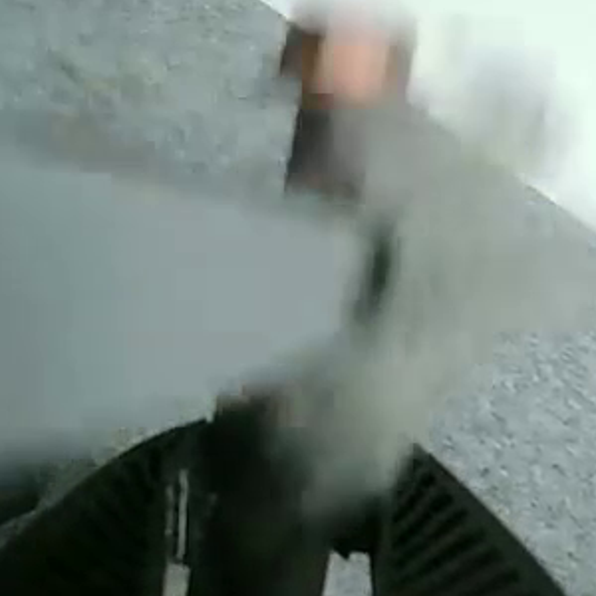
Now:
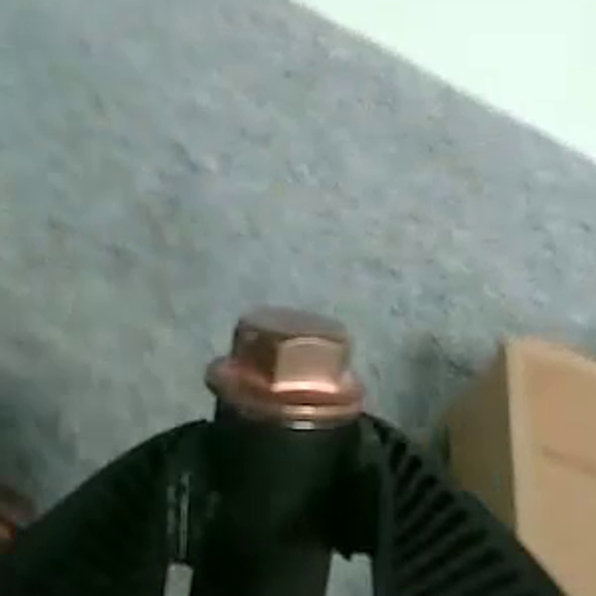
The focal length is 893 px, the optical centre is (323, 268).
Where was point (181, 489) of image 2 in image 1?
on the gripper
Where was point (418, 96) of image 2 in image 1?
out of view
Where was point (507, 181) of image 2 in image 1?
out of view
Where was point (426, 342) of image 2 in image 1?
out of view
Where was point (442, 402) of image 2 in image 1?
out of view
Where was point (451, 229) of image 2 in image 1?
out of view
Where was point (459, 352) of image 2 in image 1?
out of view
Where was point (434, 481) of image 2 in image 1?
on the gripper
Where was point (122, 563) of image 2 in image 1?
on the gripper
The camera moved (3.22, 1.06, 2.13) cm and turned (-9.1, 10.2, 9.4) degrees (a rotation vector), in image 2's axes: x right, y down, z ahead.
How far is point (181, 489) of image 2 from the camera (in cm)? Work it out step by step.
In image 1: it moves with the camera, so can't triangulate
Depth by eye ~ 11.4 cm
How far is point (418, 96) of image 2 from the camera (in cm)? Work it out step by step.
In image 1: out of view, so can't triangulate
Depth by eye ~ 41.9 cm
